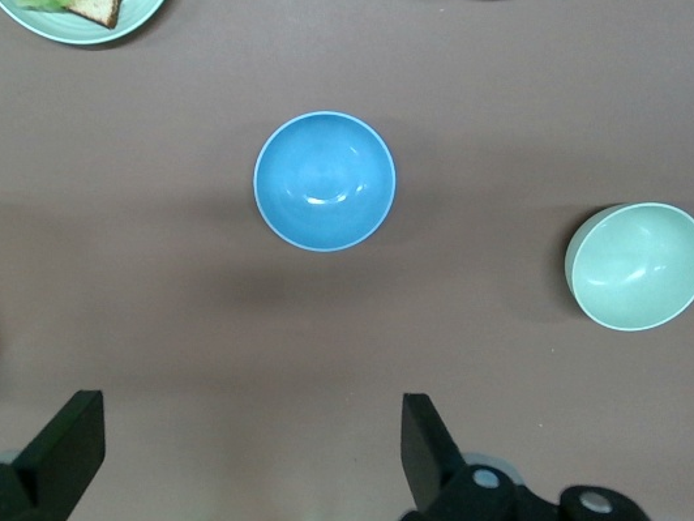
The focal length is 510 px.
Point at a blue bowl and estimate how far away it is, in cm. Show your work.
Position in the image: (325, 174)
Endpoints: (253, 181), (394, 181)
Apparent span = 394 - 253 = 141 px
Real span ≈ 13.4 cm
Depth = focal length × real span / apparent span = 510 × 13.4 / 141 = 48.5 cm
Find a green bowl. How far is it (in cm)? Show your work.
Position in the image: (632, 263)
Endpoints: (632, 204), (632, 331)
Apparent span = 331 - 204 = 127 px
Real span ≈ 13.0 cm
Depth = focal length × real span / apparent span = 510 × 13.0 / 127 = 52.2 cm
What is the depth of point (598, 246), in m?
0.540
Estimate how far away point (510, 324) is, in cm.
56.9
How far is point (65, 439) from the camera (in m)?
0.124
